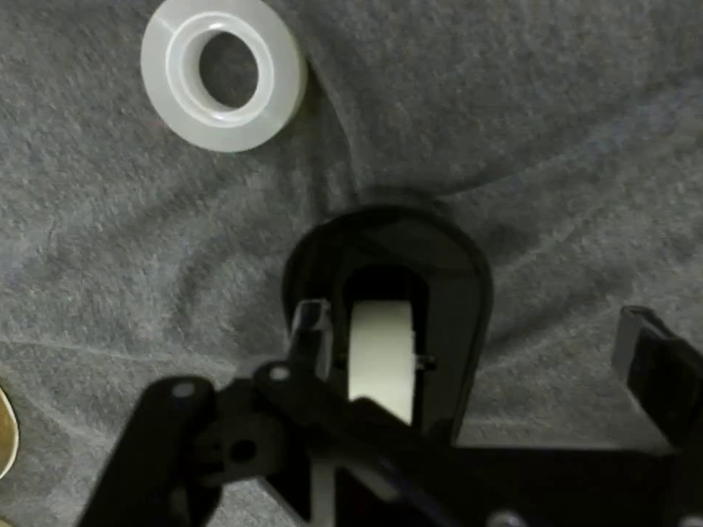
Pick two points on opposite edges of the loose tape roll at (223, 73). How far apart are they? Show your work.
True size ≈ 5.4 cm
Edge pixels: (143, 76), (305, 76)
Size in the image = 305 - 143 = 162 px
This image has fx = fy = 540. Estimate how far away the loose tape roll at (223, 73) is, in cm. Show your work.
Depth = focal length × true size / size in the image = 540 × 5.4 / 162 = 18.0 cm
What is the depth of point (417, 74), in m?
0.193
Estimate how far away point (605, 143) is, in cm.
19.8
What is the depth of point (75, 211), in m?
0.219
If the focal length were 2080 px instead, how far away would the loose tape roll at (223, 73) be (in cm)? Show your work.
Depth = focal length × true size / size in the image = 2080 × 5.4 / 162 = 69.3 cm
